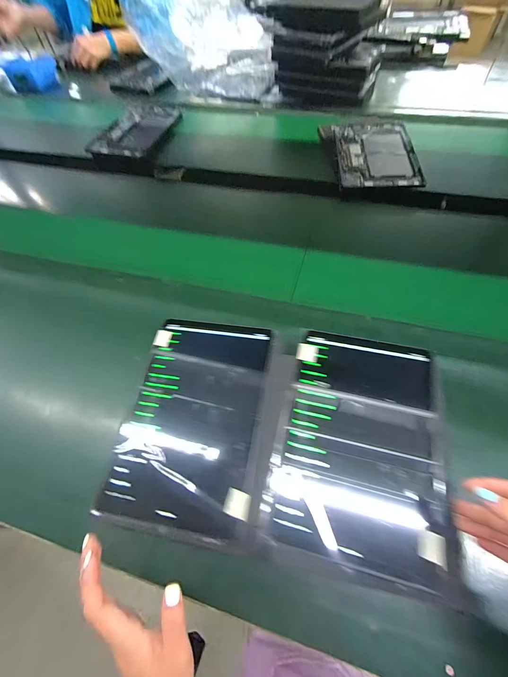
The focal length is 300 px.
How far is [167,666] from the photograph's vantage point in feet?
0.74

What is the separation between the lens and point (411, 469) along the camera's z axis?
31.6 cm

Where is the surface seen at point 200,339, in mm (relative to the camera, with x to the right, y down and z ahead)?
(-75, 1, 422)

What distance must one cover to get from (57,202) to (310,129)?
1309 mm

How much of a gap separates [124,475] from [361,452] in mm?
268

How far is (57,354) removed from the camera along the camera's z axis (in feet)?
2.41

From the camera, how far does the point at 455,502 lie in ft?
1.00

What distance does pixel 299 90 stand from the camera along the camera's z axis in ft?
2.74

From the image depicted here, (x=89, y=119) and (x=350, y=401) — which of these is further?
(x=89, y=119)

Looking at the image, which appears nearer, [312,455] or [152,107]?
[312,455]

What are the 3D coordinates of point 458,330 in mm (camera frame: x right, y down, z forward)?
(478, -18, 703)

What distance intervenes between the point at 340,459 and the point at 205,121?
975 mm

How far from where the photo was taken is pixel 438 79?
0.98 metres

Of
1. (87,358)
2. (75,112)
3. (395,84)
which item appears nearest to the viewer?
(87,358)

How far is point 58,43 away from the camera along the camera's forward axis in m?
1.31

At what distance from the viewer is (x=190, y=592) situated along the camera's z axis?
0.31 metres

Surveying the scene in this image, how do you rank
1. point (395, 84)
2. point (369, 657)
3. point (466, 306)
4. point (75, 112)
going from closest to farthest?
point (369, 657)
point (466, 306)
point (395, 84)
point (75, 112)

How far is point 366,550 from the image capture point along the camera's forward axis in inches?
11.24

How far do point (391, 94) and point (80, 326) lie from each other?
127.0 cm

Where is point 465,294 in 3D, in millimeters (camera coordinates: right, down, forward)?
(465, -96, 659)

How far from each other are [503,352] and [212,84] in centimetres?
103.4

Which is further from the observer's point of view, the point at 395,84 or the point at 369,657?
the point at 395,84

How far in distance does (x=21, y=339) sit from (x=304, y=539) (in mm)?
720
